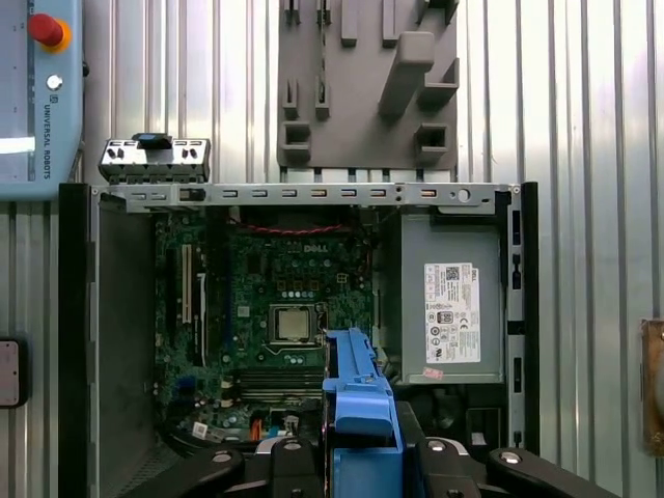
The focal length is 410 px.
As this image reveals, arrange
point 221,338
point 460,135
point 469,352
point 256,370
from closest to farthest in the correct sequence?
point 469,352, point 221,338, point 256,370, point 460,135

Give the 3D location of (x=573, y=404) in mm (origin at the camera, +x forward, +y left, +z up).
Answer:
(477, -283, -176)

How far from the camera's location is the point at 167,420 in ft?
1.397

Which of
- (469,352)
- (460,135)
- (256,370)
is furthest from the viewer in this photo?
(460,135)

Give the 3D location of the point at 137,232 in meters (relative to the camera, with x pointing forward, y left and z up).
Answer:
(0.405, 0.193, 0.021)

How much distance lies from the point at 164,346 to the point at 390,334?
252mm

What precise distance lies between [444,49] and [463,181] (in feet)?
0.506

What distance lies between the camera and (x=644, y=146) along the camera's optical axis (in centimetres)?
48.3

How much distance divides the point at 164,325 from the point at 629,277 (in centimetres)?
54.0

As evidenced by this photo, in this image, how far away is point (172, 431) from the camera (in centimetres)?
39.7

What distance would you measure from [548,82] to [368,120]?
0.222 m

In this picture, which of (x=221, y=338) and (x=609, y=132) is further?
(x=609, y=132)

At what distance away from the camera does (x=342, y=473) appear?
11.7cm

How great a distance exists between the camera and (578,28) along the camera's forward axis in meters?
0.485

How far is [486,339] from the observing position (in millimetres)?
318

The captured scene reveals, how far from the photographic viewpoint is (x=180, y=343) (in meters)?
0.453

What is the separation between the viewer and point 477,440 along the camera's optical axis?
0.319 m

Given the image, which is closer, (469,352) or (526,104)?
(469,352)

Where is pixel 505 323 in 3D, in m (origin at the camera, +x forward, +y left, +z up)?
(0.312, -0.132, -0.053)

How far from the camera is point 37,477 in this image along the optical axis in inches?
18.50

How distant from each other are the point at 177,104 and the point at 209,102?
3.7cm

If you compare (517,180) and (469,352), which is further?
(517,180)

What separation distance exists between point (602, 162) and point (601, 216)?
64mm
